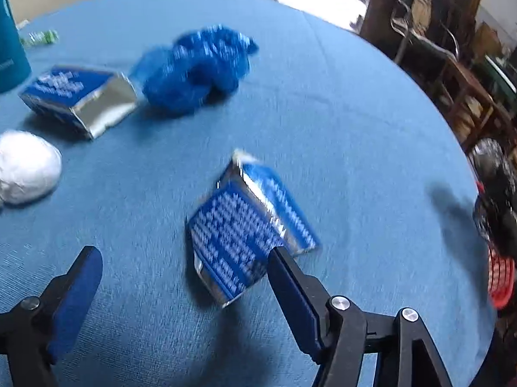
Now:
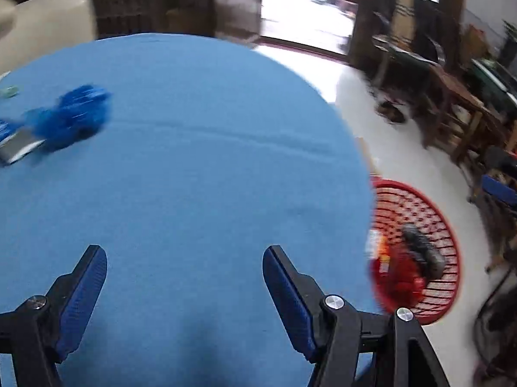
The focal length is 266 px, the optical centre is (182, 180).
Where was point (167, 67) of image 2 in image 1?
[260, 27]
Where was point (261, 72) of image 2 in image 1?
[356, 50]
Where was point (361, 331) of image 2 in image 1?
on the gripper
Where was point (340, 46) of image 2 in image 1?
[351, 24]
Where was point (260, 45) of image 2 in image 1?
hidden
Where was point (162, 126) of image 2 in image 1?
[308, 99]
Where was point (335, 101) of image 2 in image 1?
hidden
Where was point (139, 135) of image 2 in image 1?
[288, 108]
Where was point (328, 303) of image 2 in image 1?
on the gripper
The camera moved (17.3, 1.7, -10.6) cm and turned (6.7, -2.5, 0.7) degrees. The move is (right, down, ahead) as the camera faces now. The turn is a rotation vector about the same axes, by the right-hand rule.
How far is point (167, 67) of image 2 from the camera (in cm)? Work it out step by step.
Same point in image 1: (260, 27)
Lens distortion: too large to triangulate
Depth by eye ≈ 50.3 cm
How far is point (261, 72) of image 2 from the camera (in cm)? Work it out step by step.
Same point in image 1: (356, 50)
Lens distortion: too large to triangulate
Depth by eye ≈ 48.0 cm
